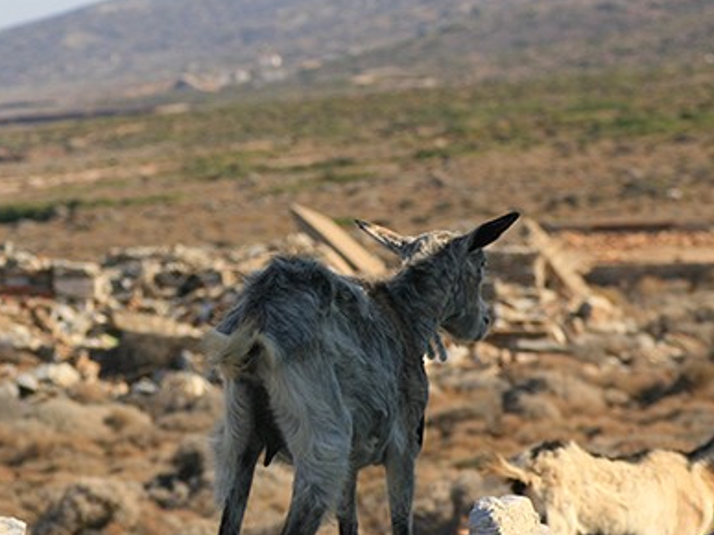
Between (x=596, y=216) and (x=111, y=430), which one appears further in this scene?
(x=596, y=216)

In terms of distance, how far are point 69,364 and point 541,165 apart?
35646 mm

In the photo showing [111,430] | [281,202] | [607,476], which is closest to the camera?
[607,476]

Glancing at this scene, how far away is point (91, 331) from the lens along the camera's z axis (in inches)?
998

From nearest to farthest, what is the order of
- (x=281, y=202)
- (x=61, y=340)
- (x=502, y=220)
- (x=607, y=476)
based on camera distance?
(x=502, y=220) < (x=607, y=476) < (x=61, y=340) < (x=281, y=202)

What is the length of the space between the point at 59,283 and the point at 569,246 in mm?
12027

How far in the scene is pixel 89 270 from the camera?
1094 inches

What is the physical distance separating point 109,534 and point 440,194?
36875 mm

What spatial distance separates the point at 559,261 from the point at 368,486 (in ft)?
42.2

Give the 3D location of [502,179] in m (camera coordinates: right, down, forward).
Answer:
(3.95, -2.38, 54.83)

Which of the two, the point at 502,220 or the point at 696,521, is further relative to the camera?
the point at 696,521

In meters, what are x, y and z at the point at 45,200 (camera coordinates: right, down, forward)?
(-9.49, -2.07, 60.07)

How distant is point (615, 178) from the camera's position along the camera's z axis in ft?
173

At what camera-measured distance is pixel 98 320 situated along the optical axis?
26.0 meters

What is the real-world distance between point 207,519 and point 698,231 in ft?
79.8

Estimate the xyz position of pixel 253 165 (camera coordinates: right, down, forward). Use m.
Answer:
(-3.55, -3.53, 68.43)

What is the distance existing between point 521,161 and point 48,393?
127 ft

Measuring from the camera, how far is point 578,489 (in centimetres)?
1108

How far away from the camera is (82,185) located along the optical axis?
6704cm

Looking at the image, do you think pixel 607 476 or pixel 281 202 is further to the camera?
pixel 281 202

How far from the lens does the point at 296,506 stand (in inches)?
247

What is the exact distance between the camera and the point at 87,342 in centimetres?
2451

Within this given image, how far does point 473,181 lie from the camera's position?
54685 millimetres
